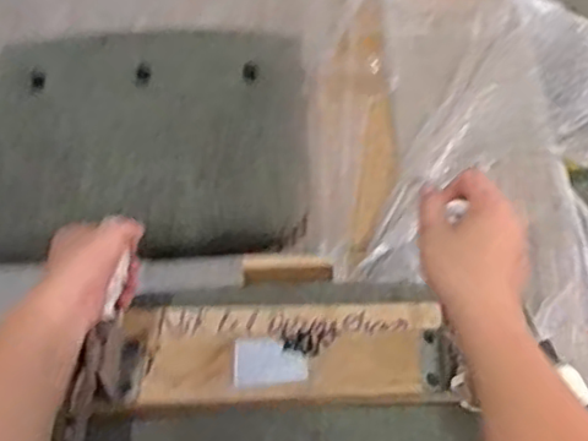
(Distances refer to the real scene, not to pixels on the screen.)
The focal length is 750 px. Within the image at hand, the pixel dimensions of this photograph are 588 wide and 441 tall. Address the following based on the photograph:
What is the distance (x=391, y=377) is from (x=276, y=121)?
17.26 inches

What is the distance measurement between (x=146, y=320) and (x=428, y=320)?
0.944 feet

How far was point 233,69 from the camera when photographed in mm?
1082

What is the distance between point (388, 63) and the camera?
116.3cm

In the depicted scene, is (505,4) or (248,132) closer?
(248,132)

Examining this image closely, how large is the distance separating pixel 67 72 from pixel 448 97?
55.1 cm

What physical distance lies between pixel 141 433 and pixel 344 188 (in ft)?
1.366

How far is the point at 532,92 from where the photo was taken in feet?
3.617

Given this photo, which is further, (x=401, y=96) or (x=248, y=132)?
(x=401, y=96)

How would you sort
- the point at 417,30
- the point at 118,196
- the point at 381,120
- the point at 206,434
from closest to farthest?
1. the point at 206,434
2. the point at 118,196
3. the point at 381,120
4. the point at 417,30

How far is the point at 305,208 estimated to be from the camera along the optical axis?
0.972m

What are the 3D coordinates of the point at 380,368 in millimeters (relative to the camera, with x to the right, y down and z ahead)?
(86, 145, 743)

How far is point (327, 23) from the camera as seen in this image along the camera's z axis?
4.017ft

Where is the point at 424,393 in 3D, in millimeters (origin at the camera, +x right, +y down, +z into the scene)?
(126, 167, 722)

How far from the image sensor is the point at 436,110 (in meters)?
1.096

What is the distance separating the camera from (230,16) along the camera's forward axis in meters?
1.300

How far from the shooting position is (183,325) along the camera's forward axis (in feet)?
2.604

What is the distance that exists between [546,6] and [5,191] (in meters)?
0.880

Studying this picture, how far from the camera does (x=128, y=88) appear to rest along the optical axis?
107.1cm

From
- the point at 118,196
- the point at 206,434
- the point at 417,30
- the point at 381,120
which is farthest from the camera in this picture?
the point at 417,30

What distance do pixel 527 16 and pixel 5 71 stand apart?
819 mm

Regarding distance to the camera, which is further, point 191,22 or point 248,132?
point 191,22

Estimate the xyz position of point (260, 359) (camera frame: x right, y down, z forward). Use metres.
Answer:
(-0.032, 0.137, 0.760)
